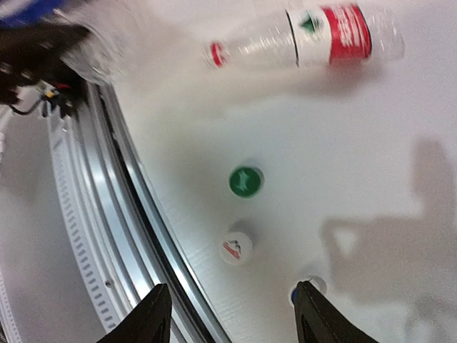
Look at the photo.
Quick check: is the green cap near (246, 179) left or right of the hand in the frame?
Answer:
right
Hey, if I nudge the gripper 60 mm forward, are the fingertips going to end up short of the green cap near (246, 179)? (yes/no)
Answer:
yes
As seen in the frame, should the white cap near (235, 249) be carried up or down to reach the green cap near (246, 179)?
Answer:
up
